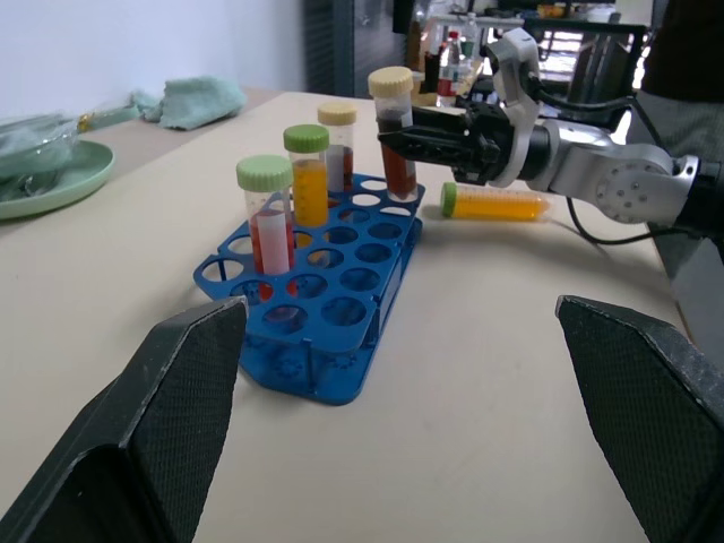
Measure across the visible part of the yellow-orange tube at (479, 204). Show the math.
Physical size ≈ 10.9 cm
Edges: (441, 199), (544, 213)
Size in the image = √((544 − 441)² + (213 − 199)²) = 104 px
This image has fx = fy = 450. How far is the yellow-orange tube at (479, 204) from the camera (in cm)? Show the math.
Depth = focal length × physical size ÷ size in the image = 450 × 10.9 ÷ 104 = 47.2 cm
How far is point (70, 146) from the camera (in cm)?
48.9
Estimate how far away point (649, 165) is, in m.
0.35
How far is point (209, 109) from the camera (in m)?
0.70
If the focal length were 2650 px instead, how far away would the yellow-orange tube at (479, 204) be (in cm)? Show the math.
Depth = focal length × physical size ÷ size in the image = 2650 × 10.9 ÷ 104 = 277.7 cm
